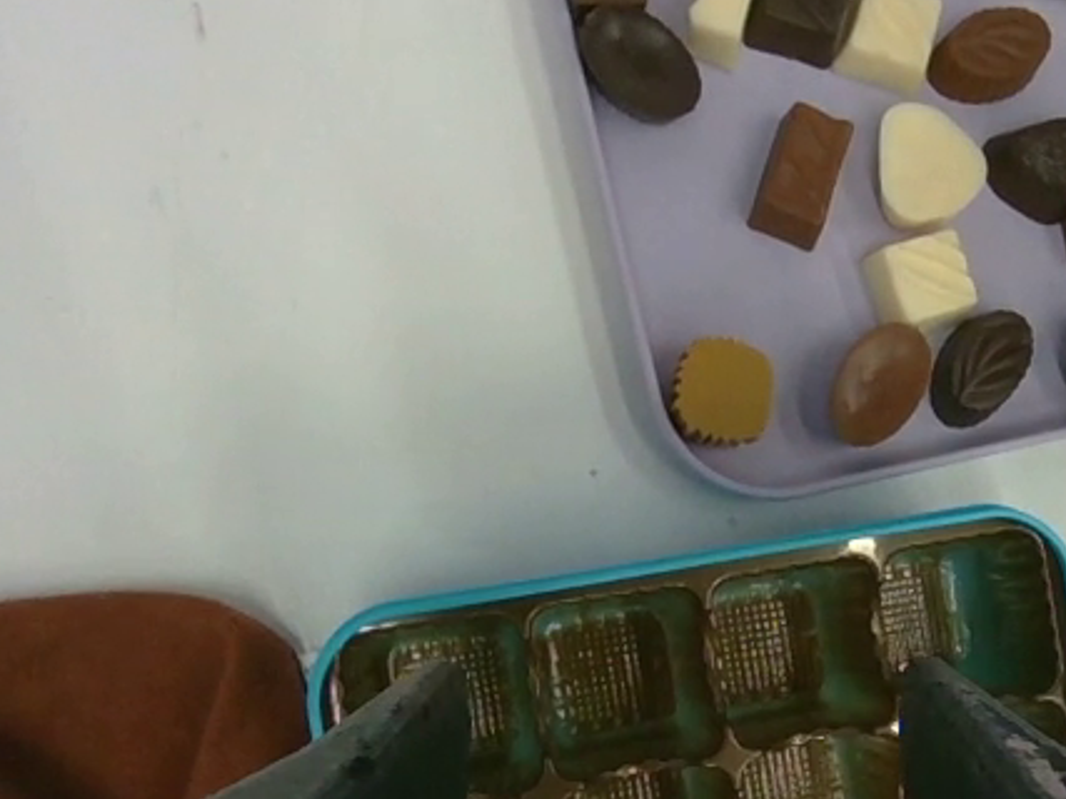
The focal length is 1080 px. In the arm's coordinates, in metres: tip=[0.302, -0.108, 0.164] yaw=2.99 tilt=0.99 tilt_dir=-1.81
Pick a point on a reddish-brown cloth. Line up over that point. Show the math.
Reddish-brown cloth: pixel (13, 727)
Going straight down, the gripper lands at: (627, 668)
Gap right in the picture ~ -0.150 m
Gap up in the picture ~ -0.015 m
Picture right, in the arm's axes = (cos(yaw), sin(yaw)) = (cos(2.99), sin(2.99)) = (-0.989, 0.151)
Picture up, in the arm's axes = (-sin(yaw), cos(yaw)) = (-0.151, -0.989)
Move = gap right * picture right + gap up * picture up = -0.150 * (-0.989, 0.151) + (-0.015) * (-0.151, -0.989) = (0.151, -0.008) m
New position = tip + move = (0.302, -0.108) + (0.151, -0.008) = (0.453, -0.116) m
Distance to move = sqrt(0.151**2 + (-0.008)**2) = 0.151 m
Lined up already (within 0.02 m)? 0.151 >= 0.02, so no
